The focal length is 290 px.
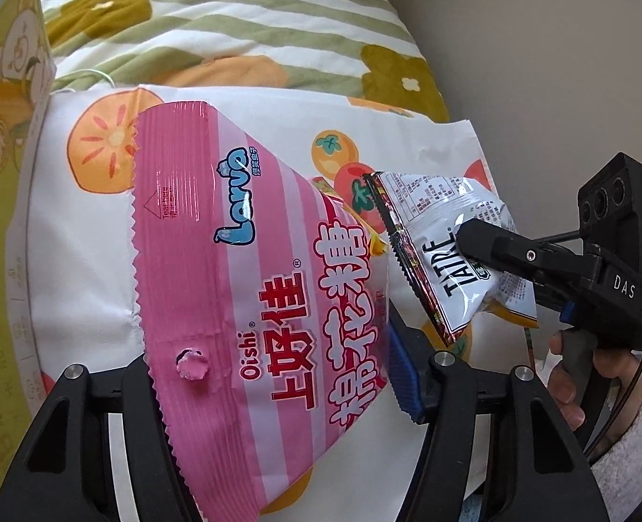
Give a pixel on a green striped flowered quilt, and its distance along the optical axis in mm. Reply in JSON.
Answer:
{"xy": [230, 19], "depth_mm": 399}

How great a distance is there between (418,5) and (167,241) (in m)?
1.206

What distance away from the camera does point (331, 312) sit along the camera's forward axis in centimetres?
7.7

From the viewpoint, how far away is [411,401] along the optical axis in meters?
0.078

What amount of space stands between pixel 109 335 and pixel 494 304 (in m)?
0.205

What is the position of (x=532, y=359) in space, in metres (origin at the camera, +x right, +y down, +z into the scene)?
(0.206, 0.101, 0.216)

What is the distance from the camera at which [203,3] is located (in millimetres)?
379

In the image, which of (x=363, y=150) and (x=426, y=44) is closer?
(x=363, y=150)

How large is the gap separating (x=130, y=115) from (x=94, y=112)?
3.0cm

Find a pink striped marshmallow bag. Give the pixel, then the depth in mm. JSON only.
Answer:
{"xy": [252, 297], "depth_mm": 66}

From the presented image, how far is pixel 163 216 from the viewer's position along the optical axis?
0.194ft

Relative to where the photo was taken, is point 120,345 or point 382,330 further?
point 120,345

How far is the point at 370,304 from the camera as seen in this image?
8.9cm

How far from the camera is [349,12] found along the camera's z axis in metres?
0.552

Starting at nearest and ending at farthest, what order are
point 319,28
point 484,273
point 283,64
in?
1. point 484,273
2. point 283,64
3. point 319,28

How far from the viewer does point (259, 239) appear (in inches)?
2.61

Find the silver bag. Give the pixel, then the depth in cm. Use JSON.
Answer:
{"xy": [436, 241], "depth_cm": 12.0}

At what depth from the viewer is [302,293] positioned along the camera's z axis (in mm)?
72

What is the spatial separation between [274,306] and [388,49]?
0.748m

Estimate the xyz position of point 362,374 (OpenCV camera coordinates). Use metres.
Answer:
(0.013, 0.036, 0.086)
